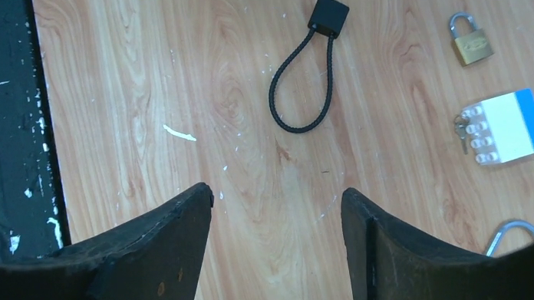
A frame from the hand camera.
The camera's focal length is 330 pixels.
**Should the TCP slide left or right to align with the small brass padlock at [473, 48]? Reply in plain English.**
With the gripper as reference, the small brass padlock at [473, 48] sits to the right.

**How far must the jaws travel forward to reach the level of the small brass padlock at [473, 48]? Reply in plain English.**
The approach-axis offset between the TCP and the small brass padlock at [473, 48] is 0.229 metres.

